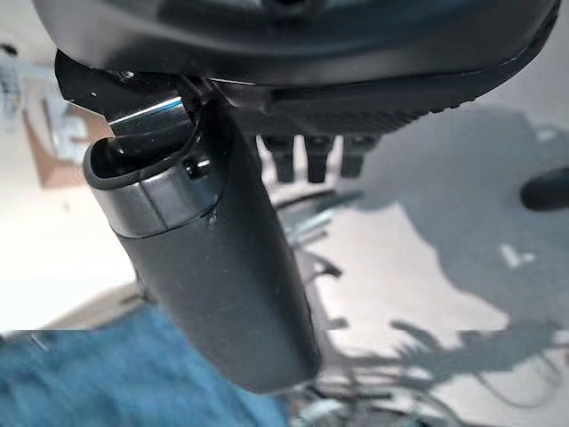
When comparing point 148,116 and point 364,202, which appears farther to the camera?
point 364,202

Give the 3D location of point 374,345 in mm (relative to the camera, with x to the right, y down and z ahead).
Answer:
(238, 320, 690)

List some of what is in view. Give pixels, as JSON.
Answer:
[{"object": "blue cloth", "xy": [108, 374]}]

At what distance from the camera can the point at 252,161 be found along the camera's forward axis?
83mm

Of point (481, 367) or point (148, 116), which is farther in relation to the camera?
point (481, 367)

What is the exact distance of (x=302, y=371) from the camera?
11.3 cm

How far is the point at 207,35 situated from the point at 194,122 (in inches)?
0.82

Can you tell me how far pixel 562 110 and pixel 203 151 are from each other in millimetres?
630

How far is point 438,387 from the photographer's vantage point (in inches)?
24.18

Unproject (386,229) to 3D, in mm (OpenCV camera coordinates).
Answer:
(239, 20, 617)

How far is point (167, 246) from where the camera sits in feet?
0.235

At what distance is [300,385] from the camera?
13.0 centimetres

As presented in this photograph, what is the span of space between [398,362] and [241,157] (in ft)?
2.468

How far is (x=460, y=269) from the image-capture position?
1.809 feet

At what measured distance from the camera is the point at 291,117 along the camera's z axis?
80 mm

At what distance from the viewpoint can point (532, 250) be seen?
0.486 m

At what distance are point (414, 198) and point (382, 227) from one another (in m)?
0.093
